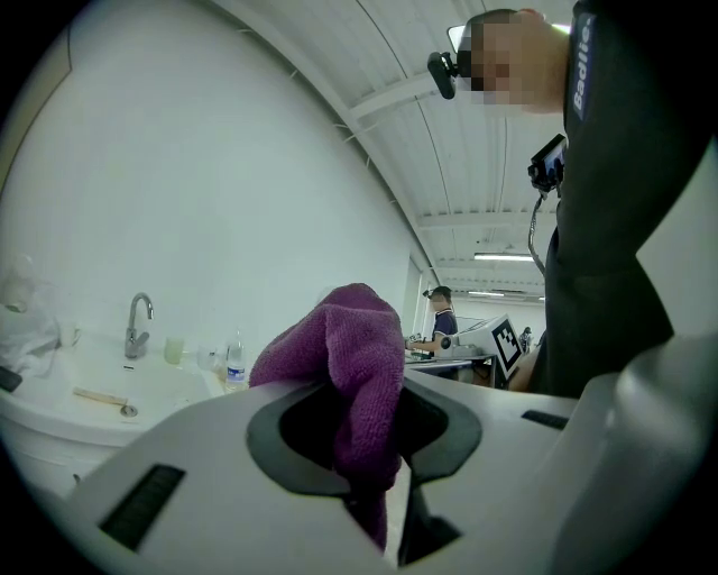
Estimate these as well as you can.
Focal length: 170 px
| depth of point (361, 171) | 5.0 ft. |
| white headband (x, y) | Can't see any white headband. |
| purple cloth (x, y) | (349, 343) |
